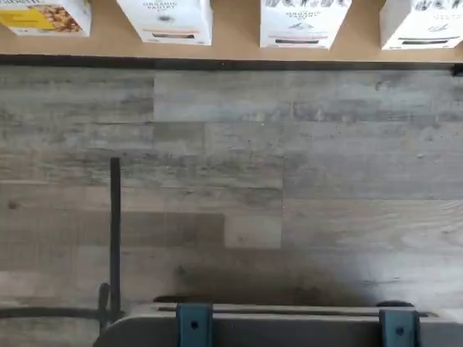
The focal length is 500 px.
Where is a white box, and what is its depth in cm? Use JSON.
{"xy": [172, 21], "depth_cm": 76.4}
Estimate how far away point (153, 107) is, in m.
0.94
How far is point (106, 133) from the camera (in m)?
0.95
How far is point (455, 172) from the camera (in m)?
0.91
